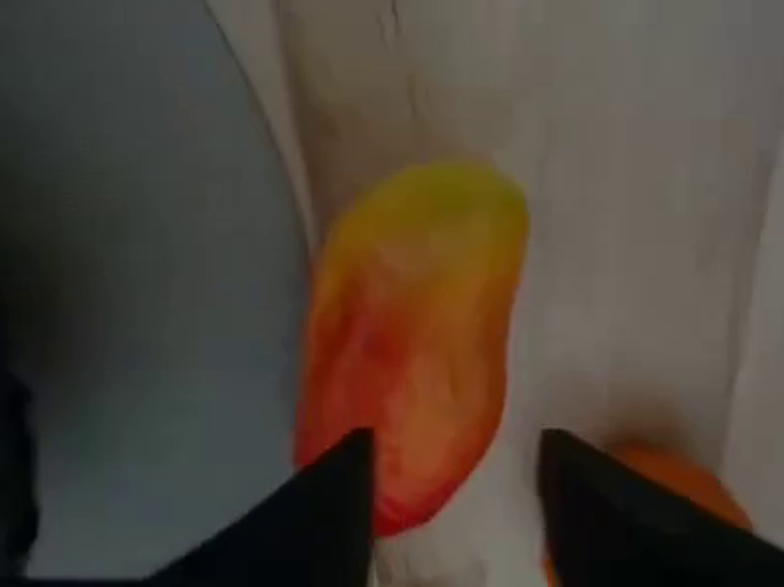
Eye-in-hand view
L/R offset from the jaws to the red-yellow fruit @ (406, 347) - Left: 1.1 centimeters
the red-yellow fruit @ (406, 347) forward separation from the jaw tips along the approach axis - 4.7 centimeters
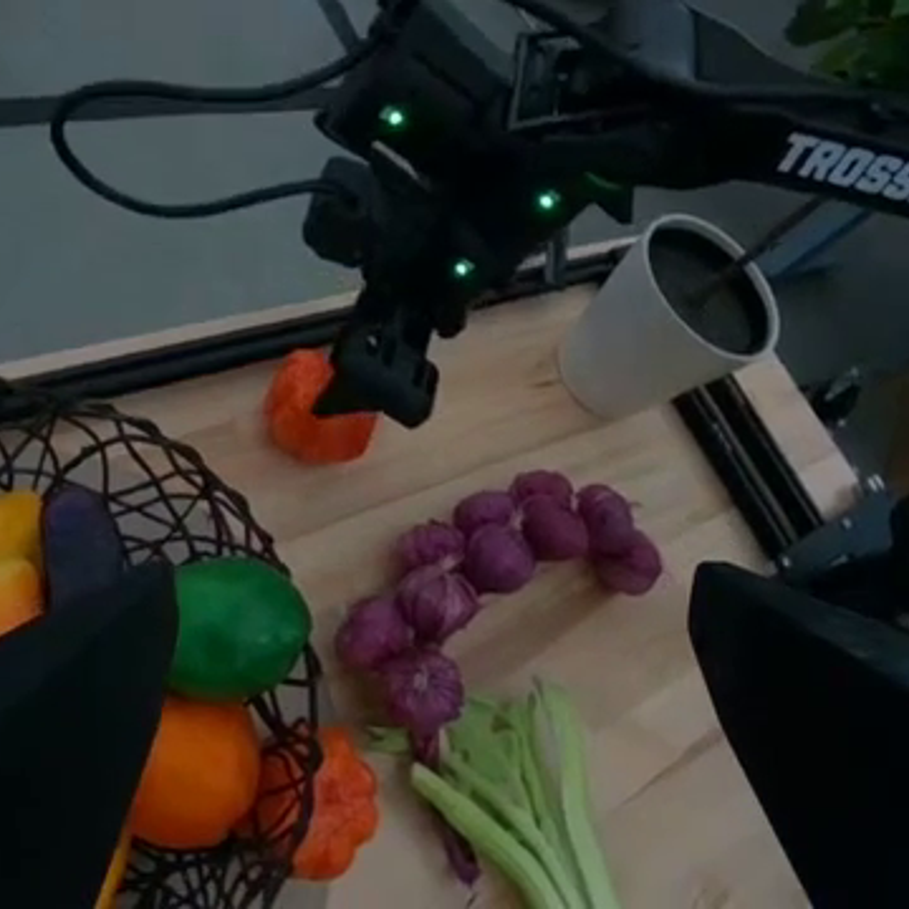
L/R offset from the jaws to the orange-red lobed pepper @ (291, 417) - Left: 6.3 centimeters
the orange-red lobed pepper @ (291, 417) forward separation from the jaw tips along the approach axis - 42.1 centimeters
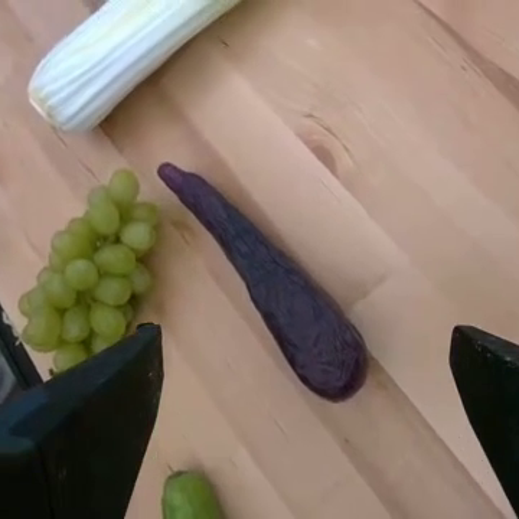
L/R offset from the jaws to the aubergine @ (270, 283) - Left: 1.1 centimeters
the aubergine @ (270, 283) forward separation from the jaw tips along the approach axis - 11.8 centimeters
